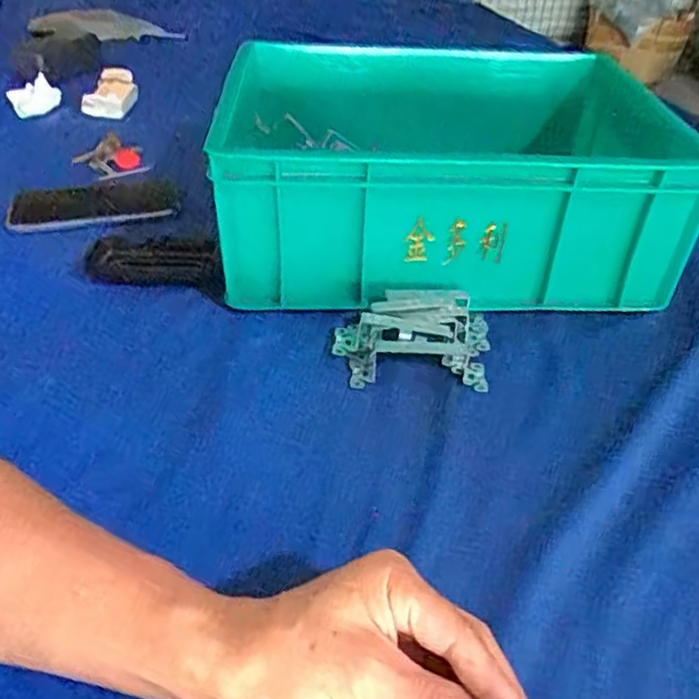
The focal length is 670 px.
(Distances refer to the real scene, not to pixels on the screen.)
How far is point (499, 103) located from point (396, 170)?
0.33 meters

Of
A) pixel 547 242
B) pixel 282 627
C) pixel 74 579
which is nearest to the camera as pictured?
pixel 282 627

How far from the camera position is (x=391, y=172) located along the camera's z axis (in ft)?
1.65

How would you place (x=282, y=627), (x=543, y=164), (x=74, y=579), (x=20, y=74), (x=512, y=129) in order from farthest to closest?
(x=20, y=74) > (x=512, y=129) > (x=543, y=164) > (x=74, y=579) > (x=282, y=627)

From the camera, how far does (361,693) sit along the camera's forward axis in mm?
274

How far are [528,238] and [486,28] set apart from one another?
1.17m

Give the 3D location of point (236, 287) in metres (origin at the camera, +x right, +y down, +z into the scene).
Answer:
(-0.095, -0.053, 0.568)

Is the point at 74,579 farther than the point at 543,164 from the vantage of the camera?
No

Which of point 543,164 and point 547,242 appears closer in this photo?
point 543,164

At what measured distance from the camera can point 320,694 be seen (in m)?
0.28

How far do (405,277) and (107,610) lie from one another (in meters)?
0.36

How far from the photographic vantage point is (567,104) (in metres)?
0.73

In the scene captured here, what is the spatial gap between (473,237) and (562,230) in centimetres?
7.3

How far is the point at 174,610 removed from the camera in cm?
30.9

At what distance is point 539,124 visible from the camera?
77.7 centimetres

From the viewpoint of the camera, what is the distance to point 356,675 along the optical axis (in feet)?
0.90

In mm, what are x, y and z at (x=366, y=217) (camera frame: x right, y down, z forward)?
(14, -108, 540)

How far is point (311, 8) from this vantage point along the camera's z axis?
1.58m

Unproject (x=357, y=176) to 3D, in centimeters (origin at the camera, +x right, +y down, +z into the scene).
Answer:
(0.7, -13.2, 50.4)

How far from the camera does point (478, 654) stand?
0.920 feet

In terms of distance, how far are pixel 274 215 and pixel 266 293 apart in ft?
0.24

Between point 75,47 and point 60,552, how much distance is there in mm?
1048

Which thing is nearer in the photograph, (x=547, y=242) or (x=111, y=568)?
(x=111, y=568)
